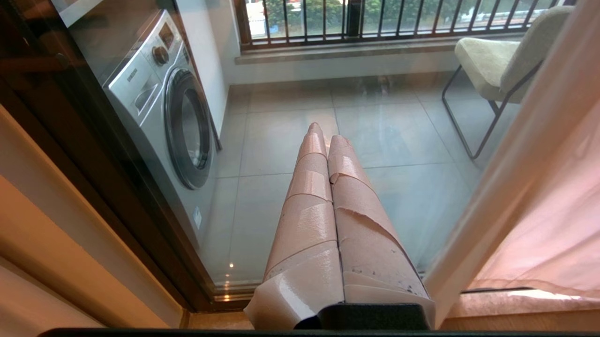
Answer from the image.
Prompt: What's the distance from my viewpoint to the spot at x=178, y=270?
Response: 70.3 centimetres

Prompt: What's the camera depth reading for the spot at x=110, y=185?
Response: 47.8 centimetres

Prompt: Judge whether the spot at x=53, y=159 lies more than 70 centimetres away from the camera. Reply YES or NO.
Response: NO

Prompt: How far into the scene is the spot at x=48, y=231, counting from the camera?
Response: 42.4 centimetres

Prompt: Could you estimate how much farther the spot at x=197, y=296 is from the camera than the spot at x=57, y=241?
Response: 37.8 centimetres

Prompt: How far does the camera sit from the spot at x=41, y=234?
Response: 42.9 centimetres

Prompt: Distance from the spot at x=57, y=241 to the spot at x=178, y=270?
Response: 29.8 centimetres

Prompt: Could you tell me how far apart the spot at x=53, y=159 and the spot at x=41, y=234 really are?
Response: 10.8 centimetres

